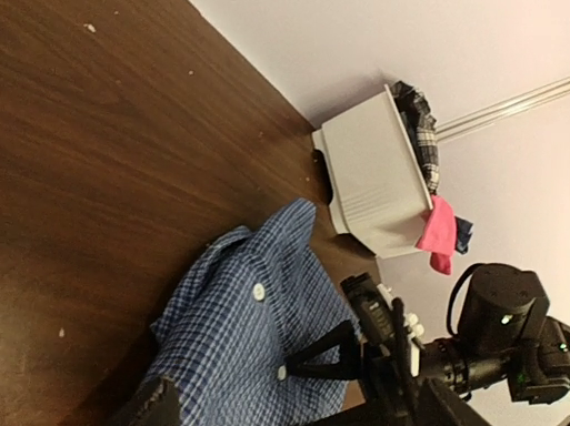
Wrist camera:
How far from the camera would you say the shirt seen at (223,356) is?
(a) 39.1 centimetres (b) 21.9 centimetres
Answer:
(b) 21.9 centimetres
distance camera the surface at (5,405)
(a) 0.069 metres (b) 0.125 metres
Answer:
(b) 0.125 metres
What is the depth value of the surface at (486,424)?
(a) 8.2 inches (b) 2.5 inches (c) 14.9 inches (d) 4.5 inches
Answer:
(b) 2.5 inches
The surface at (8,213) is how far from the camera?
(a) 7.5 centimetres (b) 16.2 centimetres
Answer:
(b) 16.2 centimetres
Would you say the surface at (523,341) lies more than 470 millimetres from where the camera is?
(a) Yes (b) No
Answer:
(b) No
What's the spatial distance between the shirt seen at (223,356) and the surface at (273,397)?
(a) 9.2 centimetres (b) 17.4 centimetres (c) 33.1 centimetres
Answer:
(a) 9.2 centimetres
